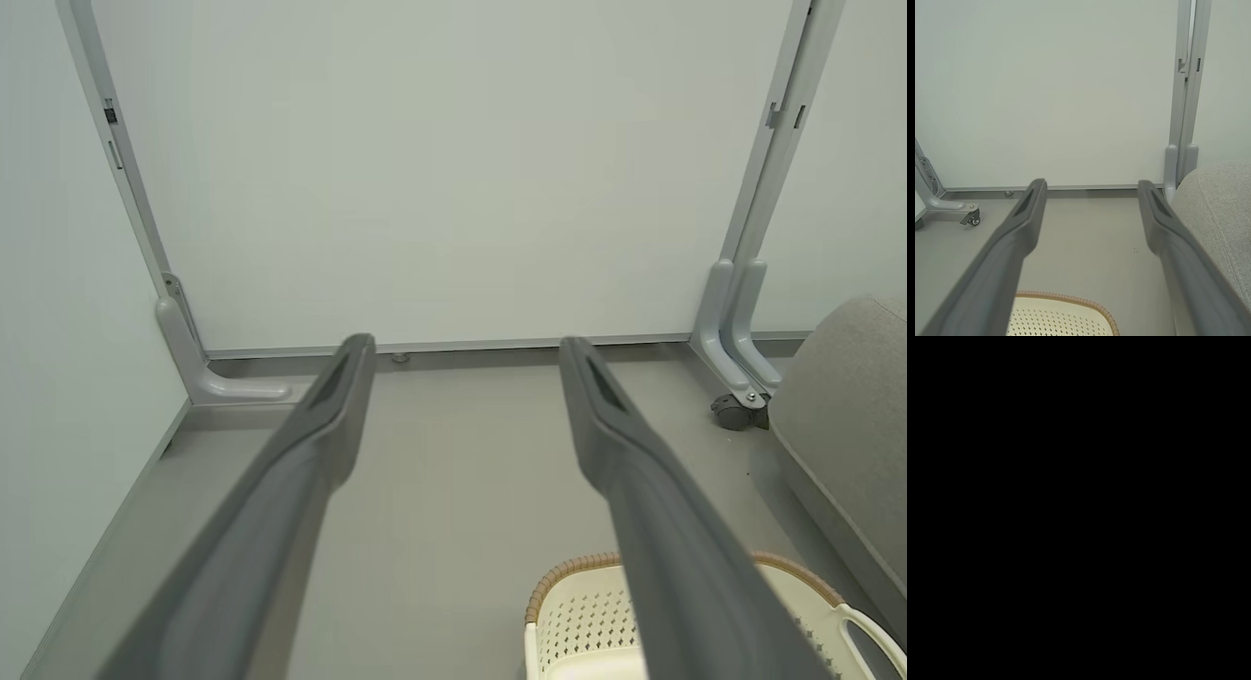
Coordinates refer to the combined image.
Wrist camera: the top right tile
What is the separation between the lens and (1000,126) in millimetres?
846

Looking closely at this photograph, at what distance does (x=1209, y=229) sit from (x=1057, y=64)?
2.024 feet

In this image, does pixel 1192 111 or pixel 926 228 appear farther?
pixel 926 228

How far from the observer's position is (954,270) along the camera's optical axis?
734 millimetres

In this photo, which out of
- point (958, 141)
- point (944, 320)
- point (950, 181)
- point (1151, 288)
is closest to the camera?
point (944, 320)

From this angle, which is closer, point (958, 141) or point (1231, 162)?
point (1231, 162)

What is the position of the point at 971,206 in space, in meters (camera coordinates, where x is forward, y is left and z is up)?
(0.911, 0.446, -0.153)

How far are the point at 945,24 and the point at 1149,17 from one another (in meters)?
0.595

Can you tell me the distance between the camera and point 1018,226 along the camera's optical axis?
80mm

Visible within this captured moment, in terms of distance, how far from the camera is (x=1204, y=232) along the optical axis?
34.2 cm

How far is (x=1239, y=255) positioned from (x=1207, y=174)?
19.7cm

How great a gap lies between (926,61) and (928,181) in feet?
1.591

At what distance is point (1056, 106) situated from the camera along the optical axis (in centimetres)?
77.9

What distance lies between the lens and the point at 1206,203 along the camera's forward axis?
0.377 metres

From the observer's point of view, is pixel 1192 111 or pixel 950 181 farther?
pixel 950 181

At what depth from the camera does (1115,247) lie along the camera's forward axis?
2.415 feet

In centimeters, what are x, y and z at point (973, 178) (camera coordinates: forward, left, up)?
(99.0, 47.2, -4.2)

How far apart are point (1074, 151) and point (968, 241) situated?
52.5 cm

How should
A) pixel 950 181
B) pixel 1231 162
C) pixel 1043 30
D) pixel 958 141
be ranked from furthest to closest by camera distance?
pixel 950 181
pixel 958 141
pixel 1043 30
pixel 1231 162

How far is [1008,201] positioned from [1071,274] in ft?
1.650

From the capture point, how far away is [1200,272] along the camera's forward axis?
2.42 inches

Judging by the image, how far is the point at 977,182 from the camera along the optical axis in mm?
998

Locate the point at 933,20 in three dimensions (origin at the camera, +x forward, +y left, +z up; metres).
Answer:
(0.700, 0.447, 0.444)
